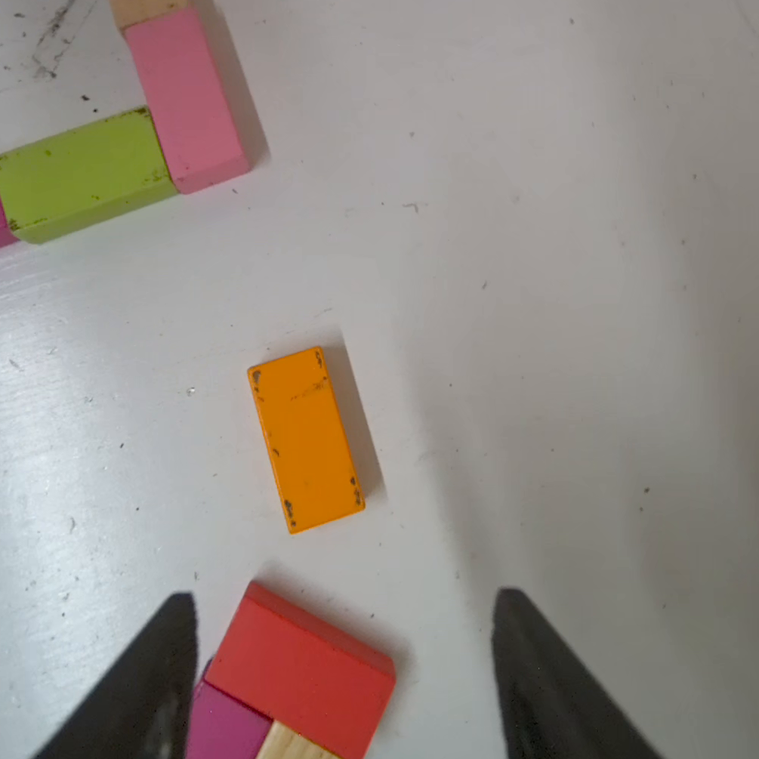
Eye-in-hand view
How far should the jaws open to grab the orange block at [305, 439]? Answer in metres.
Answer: It's about 0.029 metres across.
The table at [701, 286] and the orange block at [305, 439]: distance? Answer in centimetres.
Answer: Straight line: 17.6 centimetres.
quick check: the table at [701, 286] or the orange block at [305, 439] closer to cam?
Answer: That's the orange block.
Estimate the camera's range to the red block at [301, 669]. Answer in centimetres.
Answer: About 17.8 centimetres.
